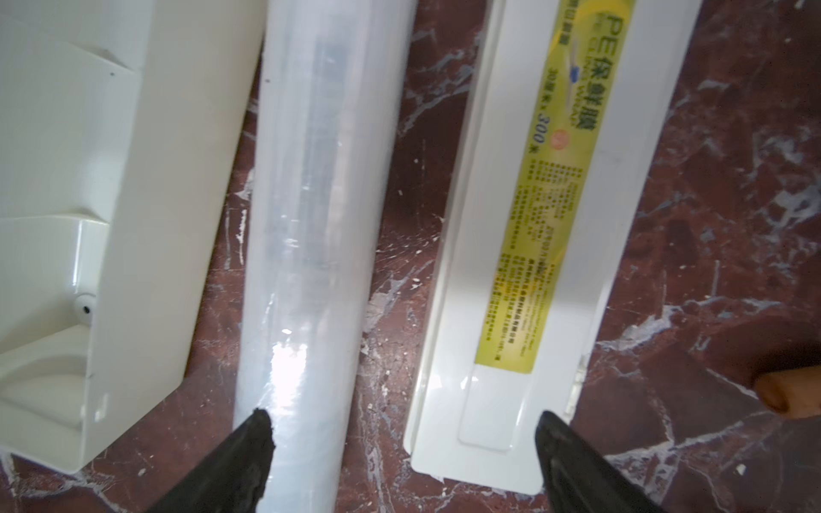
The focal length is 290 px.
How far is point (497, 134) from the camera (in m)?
0.131
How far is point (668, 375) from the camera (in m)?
0.180
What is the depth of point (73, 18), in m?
0.162
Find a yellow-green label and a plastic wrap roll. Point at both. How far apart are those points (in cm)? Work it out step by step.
Yellow-green label: at (591, 22), depth ~ 12.3 cm
Plastic wrap roll: at (335, 56), depth ~ 11.8 cm
Difference in the image plane ~ 11.0 cm
Depth difference = 12.3 - 11.8 = 0.5 cm
Straight-line distance = sqrt(difference in the image plane**2 + depth difference**2) = sqrt(11.0**2 + 0.5**2) = 11.0 cm
